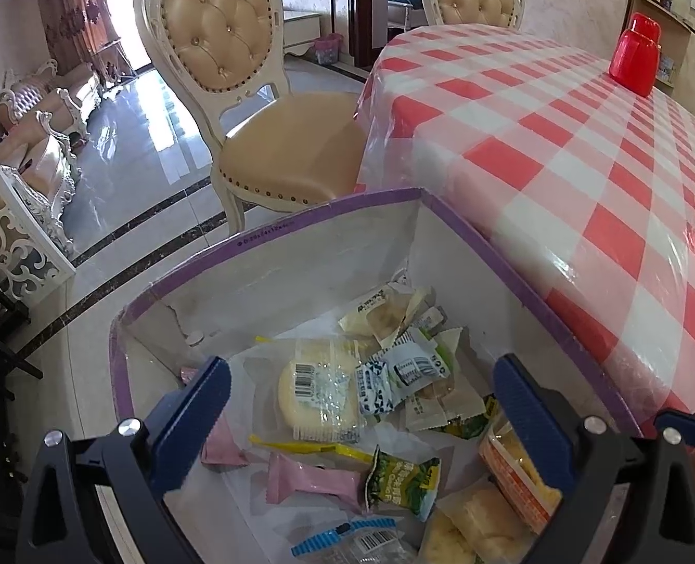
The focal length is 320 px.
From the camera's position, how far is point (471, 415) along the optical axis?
213 millimetres

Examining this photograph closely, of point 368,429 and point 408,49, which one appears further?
point 408,49

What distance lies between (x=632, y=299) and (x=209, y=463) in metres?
0.330

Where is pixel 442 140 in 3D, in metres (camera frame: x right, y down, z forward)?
(0.080, -0.119, 0.243)

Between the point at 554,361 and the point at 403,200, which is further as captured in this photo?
the point at 403,200

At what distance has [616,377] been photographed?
0.135 meters

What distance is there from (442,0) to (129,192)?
1896 millimetres

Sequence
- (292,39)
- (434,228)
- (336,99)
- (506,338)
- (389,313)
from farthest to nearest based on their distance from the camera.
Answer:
1. (292,39)
2. (336,99)
3. (389,313)
4. (434,228)
5. (506,338)

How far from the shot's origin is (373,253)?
273 millimetres

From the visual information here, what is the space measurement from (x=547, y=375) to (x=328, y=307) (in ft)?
0.644

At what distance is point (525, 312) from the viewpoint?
0.187m

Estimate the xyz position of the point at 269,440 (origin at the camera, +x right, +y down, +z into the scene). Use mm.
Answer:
(-62, 126, 227)

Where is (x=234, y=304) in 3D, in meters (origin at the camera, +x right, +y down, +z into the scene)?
(-0.087, 0.018, 0.238)

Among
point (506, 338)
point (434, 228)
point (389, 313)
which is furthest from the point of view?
point (389, 313)

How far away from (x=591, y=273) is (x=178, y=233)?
59.04 inches

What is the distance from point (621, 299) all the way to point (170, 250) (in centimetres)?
146.8

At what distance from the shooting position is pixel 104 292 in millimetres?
1128

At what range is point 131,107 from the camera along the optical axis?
2408 millimetres

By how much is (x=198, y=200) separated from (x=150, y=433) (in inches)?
62.42

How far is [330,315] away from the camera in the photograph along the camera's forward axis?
0.965ft

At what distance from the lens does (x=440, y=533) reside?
0.162m

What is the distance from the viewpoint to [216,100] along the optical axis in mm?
731

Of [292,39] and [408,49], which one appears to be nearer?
[408,49]
